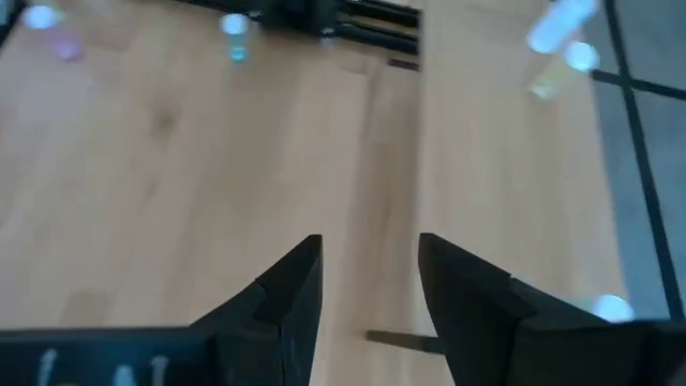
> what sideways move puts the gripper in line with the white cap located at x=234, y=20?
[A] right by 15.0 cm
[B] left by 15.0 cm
[B]
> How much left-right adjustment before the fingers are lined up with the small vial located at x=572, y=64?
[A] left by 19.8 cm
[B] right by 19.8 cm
[B]
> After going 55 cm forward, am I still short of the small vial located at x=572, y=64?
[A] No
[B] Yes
[A]
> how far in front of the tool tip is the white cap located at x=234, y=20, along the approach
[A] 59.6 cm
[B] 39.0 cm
[B]
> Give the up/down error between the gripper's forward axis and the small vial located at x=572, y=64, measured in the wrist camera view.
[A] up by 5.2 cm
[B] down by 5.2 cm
[A]
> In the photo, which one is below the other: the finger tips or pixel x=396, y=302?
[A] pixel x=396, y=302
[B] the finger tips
[A]
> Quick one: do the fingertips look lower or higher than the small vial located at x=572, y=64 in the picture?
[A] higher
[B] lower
[B]
